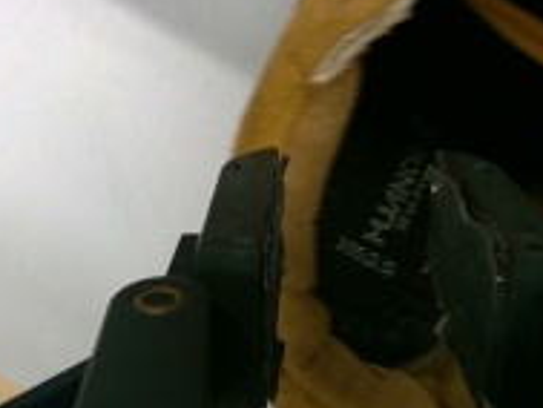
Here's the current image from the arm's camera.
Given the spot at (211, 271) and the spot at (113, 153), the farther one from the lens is the spot at (113, 153).
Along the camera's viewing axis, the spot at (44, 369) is 27.6 cm out.
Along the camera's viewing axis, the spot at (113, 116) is 26.1 cm out.
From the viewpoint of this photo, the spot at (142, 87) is 25.9 cm away.
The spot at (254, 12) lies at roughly 25.2 cm from the camera.
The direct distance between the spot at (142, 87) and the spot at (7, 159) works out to 6.5 cm.
